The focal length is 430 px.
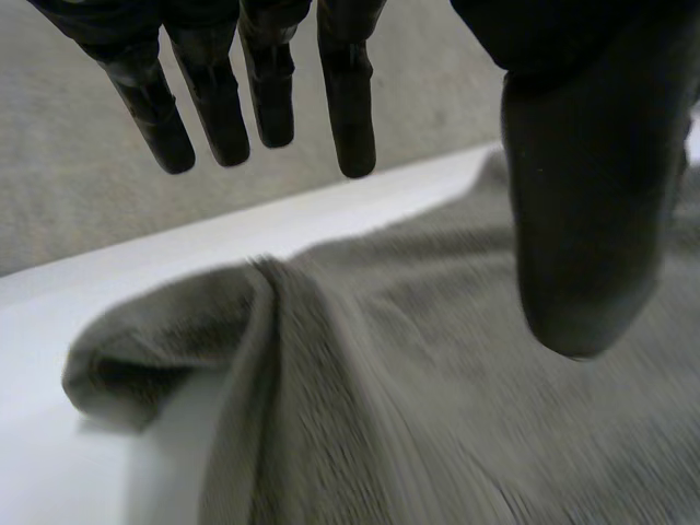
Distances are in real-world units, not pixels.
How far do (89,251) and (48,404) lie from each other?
409mm

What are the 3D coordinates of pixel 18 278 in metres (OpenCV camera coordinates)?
(-0.456, 0.017, 0.582)

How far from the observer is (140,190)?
64.4cm

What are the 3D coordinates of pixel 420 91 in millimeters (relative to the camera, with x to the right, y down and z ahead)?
(125, -315, 770)

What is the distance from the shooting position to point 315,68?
2.245 ft

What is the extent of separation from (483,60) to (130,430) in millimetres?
823

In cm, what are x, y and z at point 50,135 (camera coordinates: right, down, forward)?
(-40.9, -17.9, 57.9)

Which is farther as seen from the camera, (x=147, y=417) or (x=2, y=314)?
(x=2, y=314)

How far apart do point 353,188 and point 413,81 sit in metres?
0.226

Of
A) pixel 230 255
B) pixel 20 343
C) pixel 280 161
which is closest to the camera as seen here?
pixel 20 343

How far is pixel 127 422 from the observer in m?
0.256

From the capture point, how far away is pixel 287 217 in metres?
0.639

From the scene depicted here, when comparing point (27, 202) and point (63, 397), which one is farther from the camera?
point (27, 202)

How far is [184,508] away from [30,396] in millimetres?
187

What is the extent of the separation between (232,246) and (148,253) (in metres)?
0.128

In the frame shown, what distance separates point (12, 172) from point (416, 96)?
2.075 ft

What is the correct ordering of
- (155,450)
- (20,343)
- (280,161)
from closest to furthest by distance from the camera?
(155,450)
(20,343)
(280,161)

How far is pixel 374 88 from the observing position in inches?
28.87

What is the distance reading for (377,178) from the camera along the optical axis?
0.763 meters

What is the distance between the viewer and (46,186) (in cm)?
59.5

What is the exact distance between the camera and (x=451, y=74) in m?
0.783

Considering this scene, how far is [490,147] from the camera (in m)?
0.844

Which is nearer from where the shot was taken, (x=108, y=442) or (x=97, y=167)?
(x=108, y=442)
